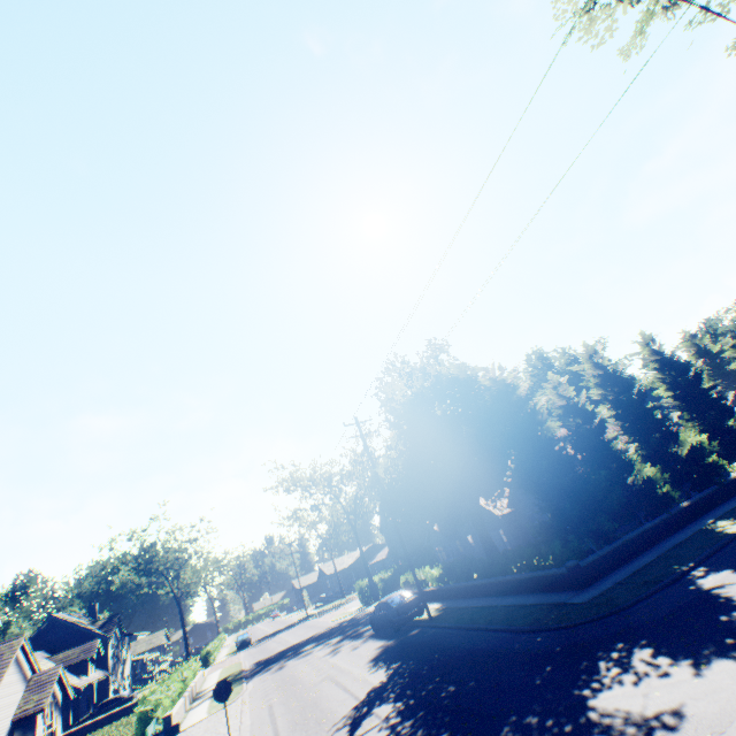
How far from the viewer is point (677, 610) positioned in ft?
30.7

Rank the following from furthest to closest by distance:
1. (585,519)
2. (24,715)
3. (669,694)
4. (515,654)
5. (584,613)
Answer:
(24,715)
(585,519)
(584,613)
(515,654)
(669,694)

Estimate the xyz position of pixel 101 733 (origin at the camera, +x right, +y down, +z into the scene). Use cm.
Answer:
(-1975, 2708, 2730)

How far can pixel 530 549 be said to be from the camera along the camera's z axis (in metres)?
16.9

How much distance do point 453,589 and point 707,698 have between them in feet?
60.1

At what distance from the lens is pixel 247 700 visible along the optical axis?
1867 centimetres

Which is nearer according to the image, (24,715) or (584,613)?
(584,613)

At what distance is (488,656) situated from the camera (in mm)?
11609

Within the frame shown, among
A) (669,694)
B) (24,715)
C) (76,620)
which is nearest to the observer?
(669,694)

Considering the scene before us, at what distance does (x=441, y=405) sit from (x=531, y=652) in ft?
45.0

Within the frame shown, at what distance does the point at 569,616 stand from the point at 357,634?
18.0 m

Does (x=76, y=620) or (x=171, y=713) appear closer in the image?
(x=171, y=713)

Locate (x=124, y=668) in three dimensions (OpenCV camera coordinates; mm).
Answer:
(-30321, 37488, 45875)

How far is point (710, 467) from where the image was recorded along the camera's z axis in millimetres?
19828

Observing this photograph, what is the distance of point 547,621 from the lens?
39.6 feet

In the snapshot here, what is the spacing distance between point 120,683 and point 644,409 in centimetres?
6120

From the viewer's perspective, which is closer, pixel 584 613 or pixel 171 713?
pixel 584 613

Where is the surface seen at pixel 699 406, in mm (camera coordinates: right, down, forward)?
(22314, 2591, 24750)

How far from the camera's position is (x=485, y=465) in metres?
21.2

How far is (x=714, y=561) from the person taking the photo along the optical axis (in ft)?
38.1

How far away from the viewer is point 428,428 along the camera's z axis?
19969 mm

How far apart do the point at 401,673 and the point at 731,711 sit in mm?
10634

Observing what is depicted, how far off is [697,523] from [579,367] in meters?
10.7
